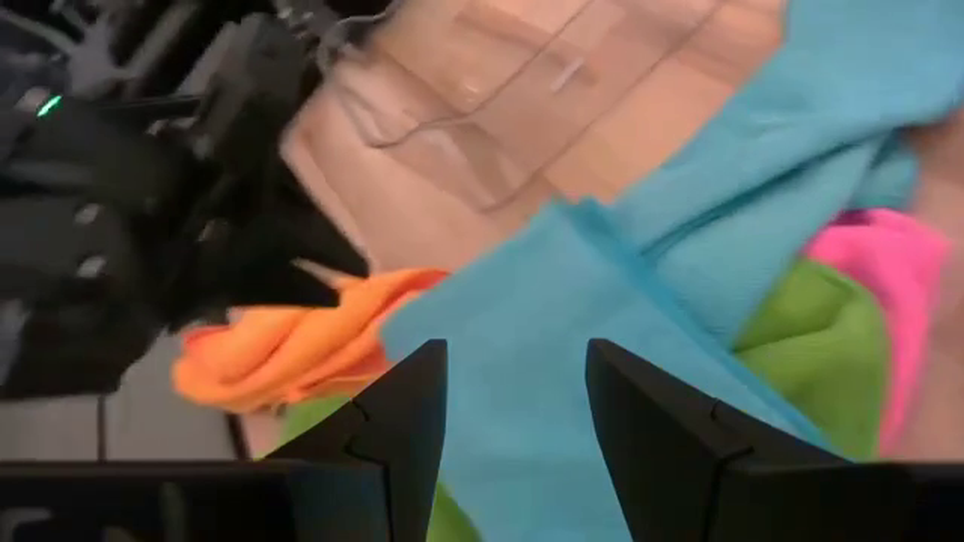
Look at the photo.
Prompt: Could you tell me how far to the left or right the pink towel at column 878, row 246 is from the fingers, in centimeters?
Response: right 15.0 centimetres

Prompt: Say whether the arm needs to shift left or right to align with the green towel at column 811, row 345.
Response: right

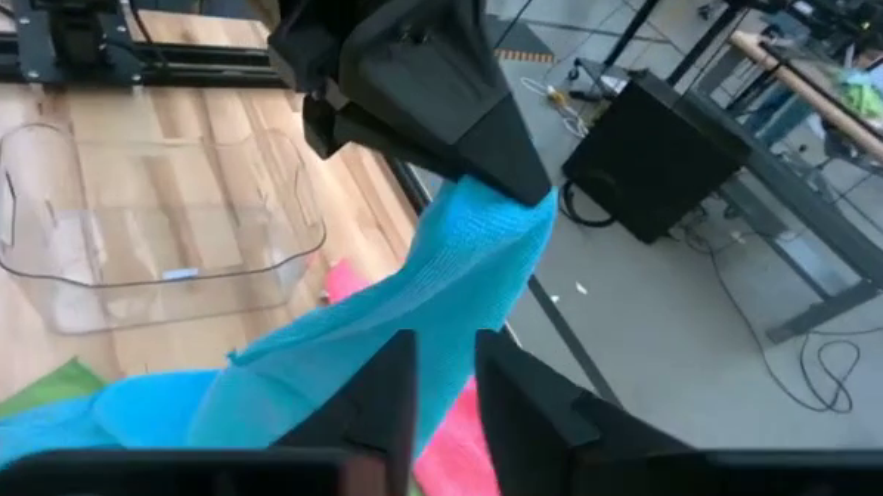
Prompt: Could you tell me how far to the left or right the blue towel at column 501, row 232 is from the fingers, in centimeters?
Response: right 2.2 centimetres

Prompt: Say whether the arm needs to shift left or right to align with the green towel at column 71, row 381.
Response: left

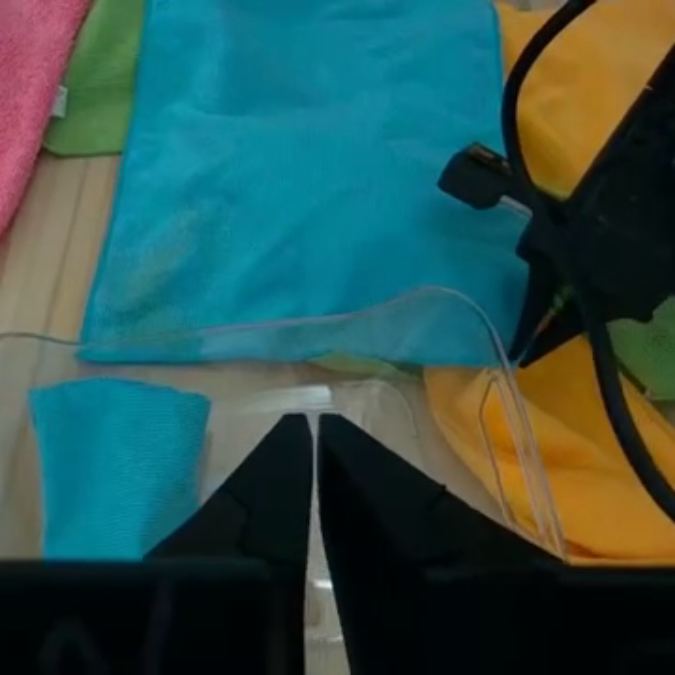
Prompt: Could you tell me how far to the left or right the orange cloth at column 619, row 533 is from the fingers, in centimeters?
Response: right 18.0 centimetres

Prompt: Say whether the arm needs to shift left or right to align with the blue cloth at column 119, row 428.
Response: left

